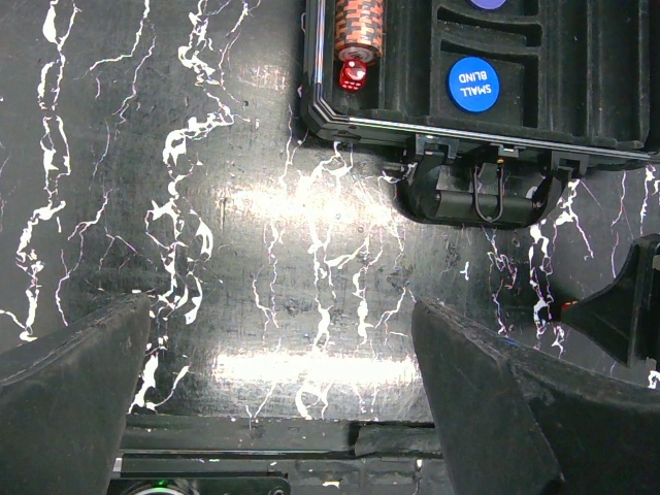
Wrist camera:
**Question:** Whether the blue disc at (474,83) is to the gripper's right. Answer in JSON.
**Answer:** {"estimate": true}

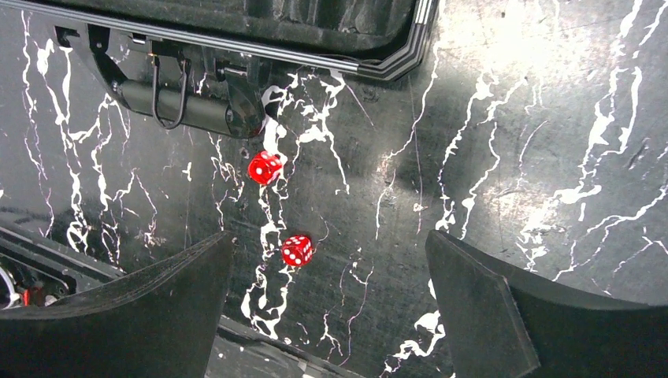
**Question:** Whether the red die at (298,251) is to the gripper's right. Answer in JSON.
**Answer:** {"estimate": false}

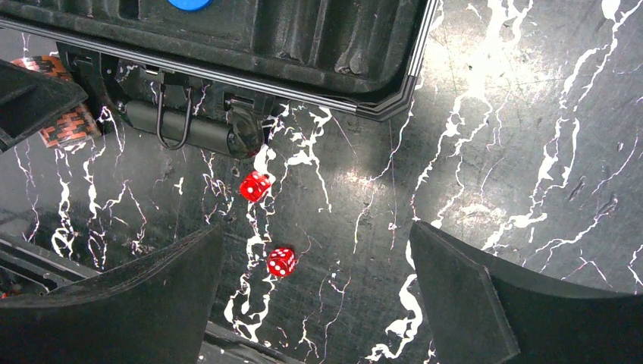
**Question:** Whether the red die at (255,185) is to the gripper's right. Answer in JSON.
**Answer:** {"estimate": false}

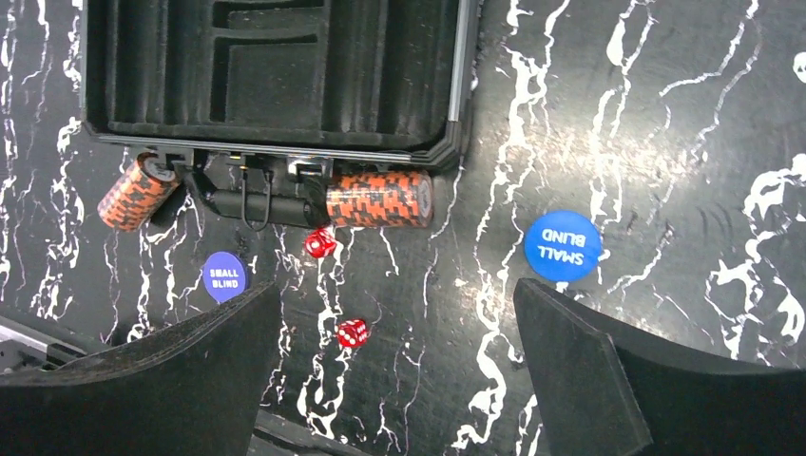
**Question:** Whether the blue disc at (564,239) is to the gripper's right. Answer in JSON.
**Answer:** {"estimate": true}

